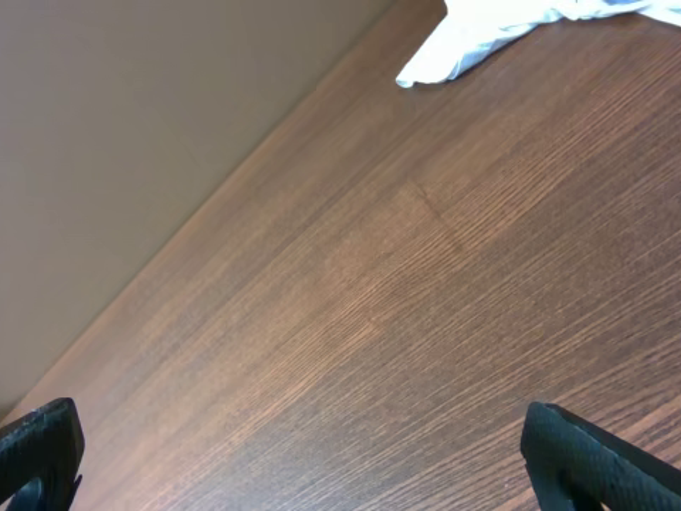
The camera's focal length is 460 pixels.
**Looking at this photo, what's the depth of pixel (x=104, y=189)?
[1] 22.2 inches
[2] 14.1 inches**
1

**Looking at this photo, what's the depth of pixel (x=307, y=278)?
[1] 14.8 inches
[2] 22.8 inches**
1

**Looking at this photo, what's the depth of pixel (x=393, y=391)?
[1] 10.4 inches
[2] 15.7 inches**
1

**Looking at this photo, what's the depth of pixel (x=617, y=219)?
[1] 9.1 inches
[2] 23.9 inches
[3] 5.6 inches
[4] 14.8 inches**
1

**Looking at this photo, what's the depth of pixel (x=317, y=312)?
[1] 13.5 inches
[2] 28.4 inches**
1

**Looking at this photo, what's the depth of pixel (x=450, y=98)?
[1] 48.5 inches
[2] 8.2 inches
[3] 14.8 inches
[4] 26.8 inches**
3

